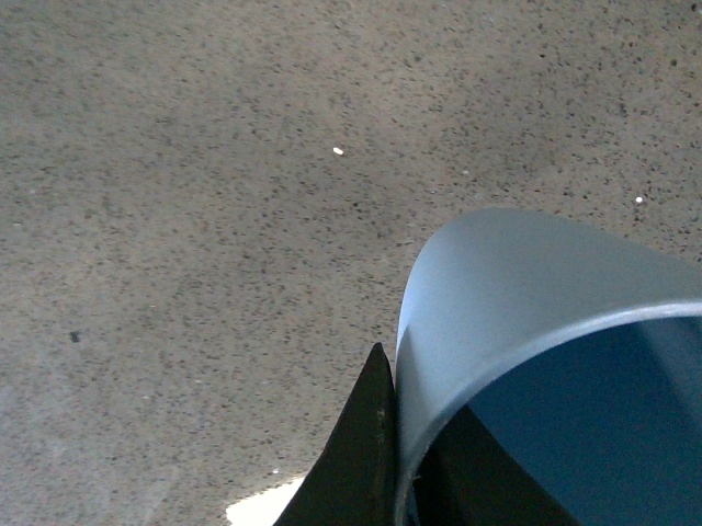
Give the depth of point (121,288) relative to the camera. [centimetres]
It's 26.9cm away.
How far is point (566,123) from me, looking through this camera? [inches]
Around 8.9in.
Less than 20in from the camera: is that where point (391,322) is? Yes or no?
yes
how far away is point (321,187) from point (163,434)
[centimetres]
It comes to 18.5cm.
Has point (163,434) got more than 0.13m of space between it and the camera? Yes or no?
yes
